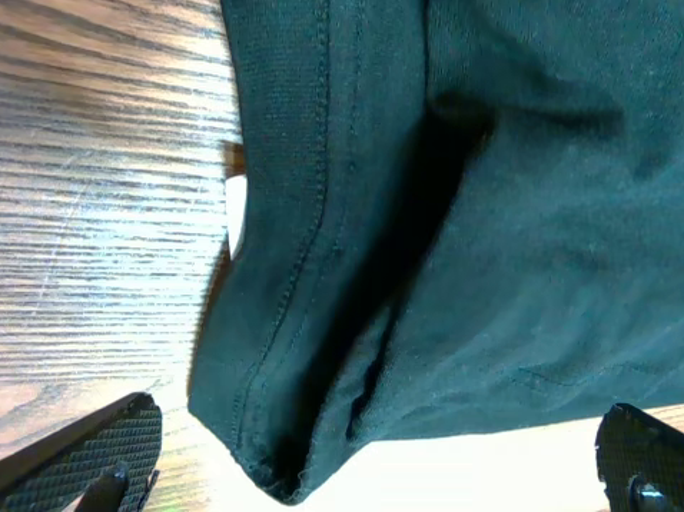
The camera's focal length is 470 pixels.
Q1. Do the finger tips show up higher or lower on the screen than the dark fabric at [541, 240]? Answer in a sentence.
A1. The finger tips are lower in the camera image.

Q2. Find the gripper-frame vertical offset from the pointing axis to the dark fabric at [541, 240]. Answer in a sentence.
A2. I'd say 1.9 centimetres up.

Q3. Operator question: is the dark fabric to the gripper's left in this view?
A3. no

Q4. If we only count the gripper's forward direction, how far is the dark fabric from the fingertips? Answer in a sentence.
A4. I'd say 4.8 centimetres.

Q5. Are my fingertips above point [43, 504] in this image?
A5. Yes.

